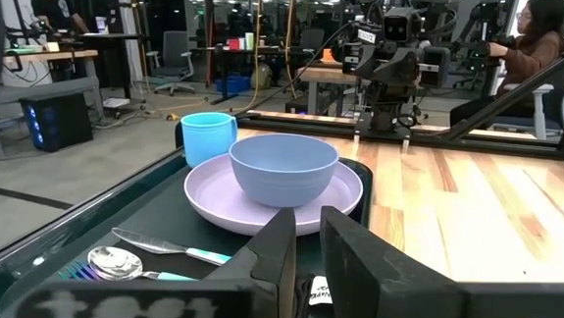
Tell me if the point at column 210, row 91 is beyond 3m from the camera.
yes
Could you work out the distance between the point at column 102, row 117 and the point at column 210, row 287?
They're about 3.98m apart.
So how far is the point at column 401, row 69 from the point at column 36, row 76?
3.65m or so.
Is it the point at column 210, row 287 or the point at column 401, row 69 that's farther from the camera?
Looks like the point at column 401, row 69.
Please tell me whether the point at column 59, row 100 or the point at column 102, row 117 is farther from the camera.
That's the point at column 102, row 117.
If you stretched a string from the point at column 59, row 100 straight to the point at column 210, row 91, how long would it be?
Straight line: 2.16m.
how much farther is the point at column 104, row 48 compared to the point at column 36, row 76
by 0.51m
